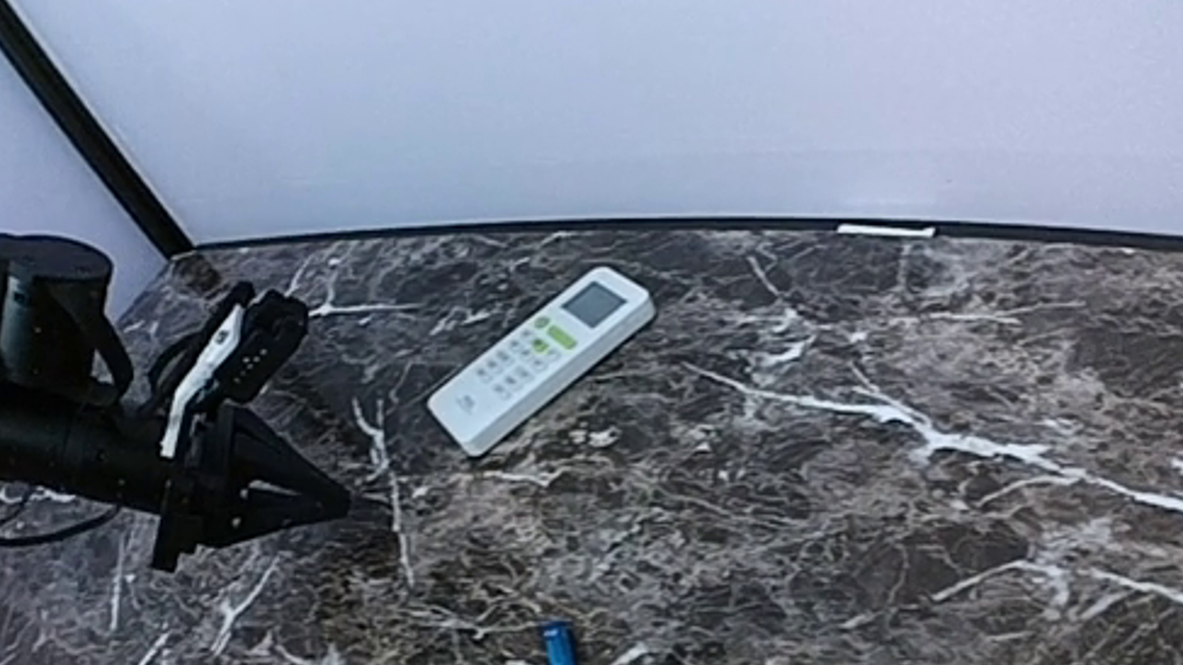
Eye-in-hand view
**Cropping away the lower part of the picture bit by bit, which of the blue battery at (557, 632) or the white remote control at (547, 353) is the last to remain?**
the white remote control

**Suppose the gripper picks items starting from the bottom of the frame and working up. Which of the white remote control at (547, 353) or the blue battery at (557, 632) does it pick first?**
the blue battery

